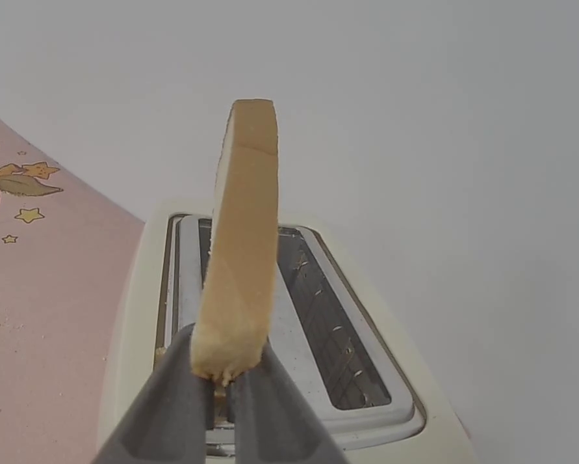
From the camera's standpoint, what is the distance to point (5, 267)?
0.298m

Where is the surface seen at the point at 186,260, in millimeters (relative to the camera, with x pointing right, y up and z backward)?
(-52, -16, -170)

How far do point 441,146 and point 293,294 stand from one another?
0.190 m

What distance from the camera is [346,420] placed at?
114mm

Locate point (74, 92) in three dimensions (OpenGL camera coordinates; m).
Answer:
(-0.364, 0.228, -0.463)

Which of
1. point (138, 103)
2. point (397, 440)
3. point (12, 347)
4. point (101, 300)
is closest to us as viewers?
point (397, 440)

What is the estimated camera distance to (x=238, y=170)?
7.7cm

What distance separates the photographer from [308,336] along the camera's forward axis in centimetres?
14.6

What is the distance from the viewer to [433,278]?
31.1 cm

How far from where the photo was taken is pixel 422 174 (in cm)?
28.6

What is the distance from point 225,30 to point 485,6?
258 millimetres

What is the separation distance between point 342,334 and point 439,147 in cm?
19.4

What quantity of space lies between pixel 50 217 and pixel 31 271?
12.6 centimetres

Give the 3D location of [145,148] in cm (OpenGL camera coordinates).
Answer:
(-19.5, 11.1, -42.1)

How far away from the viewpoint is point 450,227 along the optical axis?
0.948ft

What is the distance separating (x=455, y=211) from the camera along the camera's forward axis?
283 mm

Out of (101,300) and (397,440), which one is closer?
(397,440)

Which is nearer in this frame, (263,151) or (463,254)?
(263,151)

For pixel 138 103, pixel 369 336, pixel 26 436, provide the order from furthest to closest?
pixel 138 103, pixel 26 436, pixel 369 336

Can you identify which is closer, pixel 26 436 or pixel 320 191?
pixel 26 436

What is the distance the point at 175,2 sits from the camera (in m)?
0.331

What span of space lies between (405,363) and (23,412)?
0.259 meters

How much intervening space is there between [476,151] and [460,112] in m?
0.034
